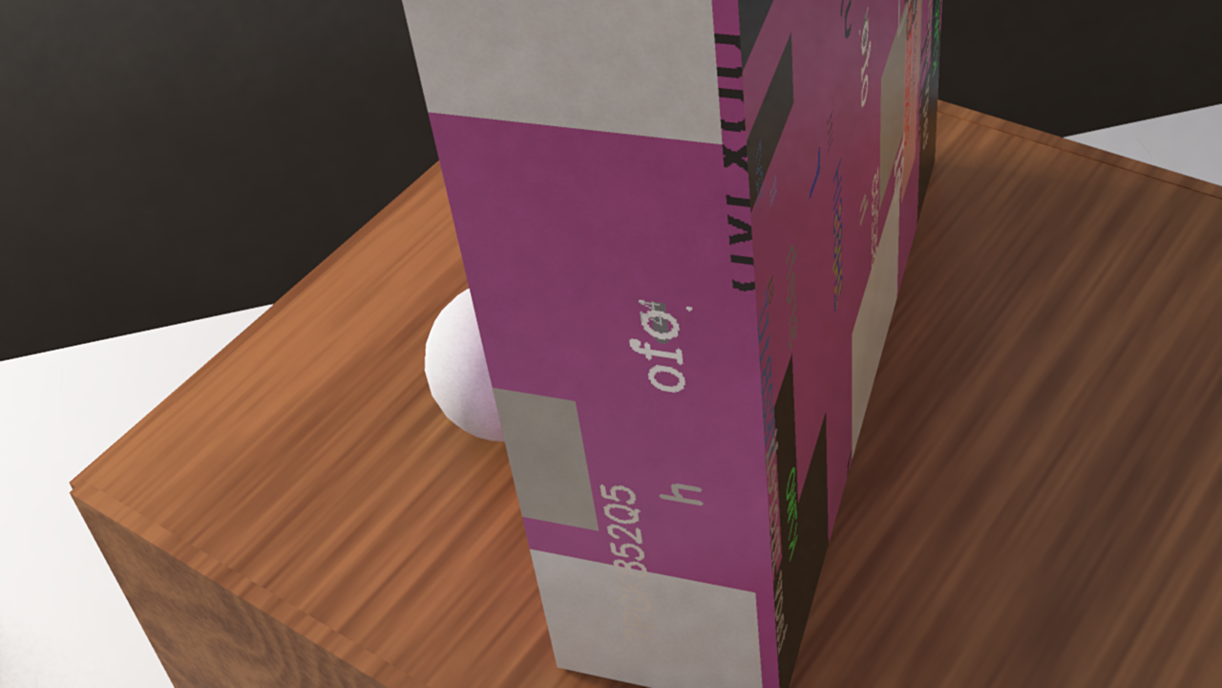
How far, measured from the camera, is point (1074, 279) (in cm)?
45.0

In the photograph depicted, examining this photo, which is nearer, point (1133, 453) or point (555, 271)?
point (555, 271)

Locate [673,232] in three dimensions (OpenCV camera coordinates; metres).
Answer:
(0.010, -0.018, 0.264)

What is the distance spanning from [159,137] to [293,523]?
72.2 cm

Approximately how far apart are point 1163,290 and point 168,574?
28.4 cm

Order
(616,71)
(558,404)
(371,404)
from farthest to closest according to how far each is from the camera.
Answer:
1. (371,404)
2. (558,404)
3. (616,71)

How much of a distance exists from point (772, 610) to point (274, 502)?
15.4cm

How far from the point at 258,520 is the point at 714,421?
0.171 metres

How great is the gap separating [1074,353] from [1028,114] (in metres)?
0.825

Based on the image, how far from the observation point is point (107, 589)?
0.793m

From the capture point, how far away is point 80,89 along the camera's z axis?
1041 millimetres

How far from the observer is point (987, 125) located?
19.76 inches

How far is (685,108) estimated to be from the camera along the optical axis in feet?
0.802

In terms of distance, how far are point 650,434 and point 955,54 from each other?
0.920m

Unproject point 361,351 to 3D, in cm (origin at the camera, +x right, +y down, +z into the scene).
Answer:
(-7.2, 0.2, 46.0)

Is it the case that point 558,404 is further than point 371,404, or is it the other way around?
point 371,404

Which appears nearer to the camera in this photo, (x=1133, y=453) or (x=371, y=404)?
(x=1133, y=453)

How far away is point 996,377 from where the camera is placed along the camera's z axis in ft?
1.398

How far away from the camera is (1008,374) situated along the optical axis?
1.400 feet

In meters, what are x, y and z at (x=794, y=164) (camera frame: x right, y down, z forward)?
(0.033, -0.032, 0.284)

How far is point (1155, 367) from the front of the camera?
0.423 meters

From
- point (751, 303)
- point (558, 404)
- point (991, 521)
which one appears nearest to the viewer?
point (751, 303)

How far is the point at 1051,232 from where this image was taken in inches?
18.28
